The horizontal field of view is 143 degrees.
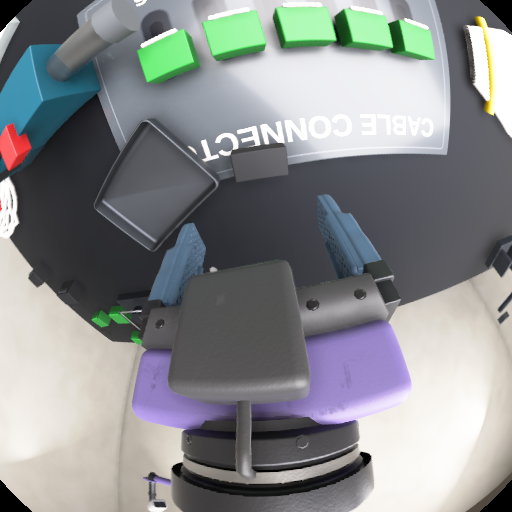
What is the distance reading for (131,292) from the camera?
47.6 centimetres

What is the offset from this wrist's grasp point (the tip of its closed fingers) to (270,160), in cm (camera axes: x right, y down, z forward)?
(1.7, -9.3, 7.8)

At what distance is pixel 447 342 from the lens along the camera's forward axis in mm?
1232

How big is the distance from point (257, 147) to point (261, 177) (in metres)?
0.040

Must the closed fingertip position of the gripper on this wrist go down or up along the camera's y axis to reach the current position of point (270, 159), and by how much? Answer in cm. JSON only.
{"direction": "up", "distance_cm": 9.4}

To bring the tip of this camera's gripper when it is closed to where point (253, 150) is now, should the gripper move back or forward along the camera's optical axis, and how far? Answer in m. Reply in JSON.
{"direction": "forward", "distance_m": 0.070}

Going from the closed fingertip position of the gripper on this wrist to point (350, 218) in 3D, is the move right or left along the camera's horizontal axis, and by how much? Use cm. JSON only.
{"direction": "right", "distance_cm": 5.5}

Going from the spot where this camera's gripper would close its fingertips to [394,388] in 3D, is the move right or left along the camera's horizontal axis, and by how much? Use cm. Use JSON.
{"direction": "right", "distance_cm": 3.7}

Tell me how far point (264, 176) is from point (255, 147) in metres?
0.040

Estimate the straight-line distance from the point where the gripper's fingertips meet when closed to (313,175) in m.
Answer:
0.189

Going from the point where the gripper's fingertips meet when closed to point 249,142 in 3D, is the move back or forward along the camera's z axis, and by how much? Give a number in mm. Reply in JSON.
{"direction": "forward", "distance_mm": 88}

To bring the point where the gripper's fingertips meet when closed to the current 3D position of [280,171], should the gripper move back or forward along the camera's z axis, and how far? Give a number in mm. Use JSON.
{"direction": "forward", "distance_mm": 88}

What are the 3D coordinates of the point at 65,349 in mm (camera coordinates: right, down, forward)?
(-1631, 800, 1076)

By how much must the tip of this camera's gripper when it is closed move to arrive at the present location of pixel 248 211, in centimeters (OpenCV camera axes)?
(-1.3, -4.8, 17.7)

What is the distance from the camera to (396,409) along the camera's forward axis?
1040 mm

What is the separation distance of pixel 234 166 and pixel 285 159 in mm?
64

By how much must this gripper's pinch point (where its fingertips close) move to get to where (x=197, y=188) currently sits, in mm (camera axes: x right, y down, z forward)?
(-87, -74, 127)

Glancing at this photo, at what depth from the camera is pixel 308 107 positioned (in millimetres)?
210

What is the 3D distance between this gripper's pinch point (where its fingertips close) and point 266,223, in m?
0.197

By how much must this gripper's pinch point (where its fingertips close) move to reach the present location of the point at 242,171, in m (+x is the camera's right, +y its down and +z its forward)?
(-0.018, -0.081, 0.087)
